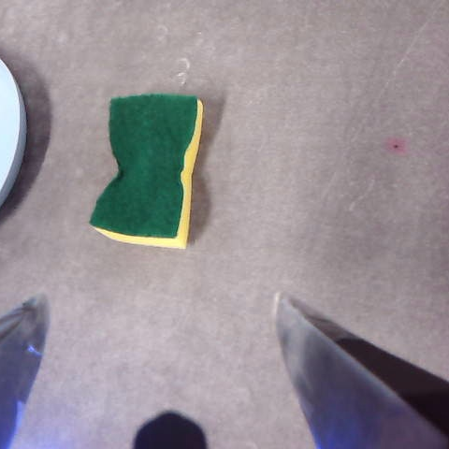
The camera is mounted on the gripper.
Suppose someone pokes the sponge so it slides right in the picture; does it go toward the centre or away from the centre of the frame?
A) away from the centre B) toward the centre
B)

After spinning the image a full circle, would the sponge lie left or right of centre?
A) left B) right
A)

